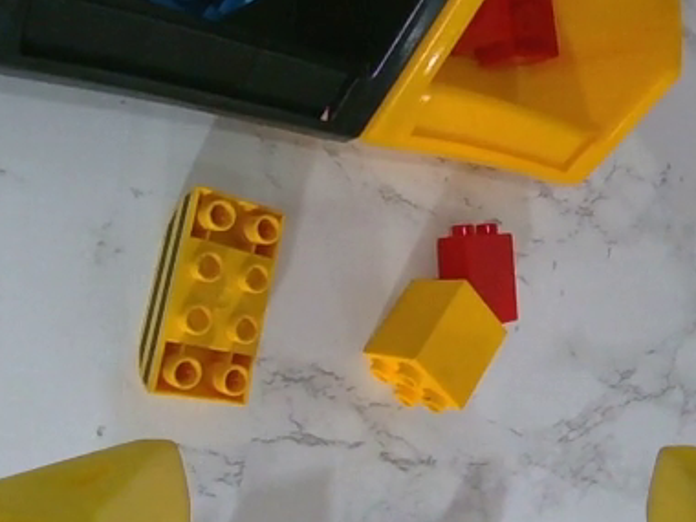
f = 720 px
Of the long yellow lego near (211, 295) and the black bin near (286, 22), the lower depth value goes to the long yellow lego.
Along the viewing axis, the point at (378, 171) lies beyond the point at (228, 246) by 6 cm.
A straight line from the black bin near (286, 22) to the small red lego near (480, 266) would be 12 cm long.
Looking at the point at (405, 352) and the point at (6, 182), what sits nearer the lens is the point at (6, 182).
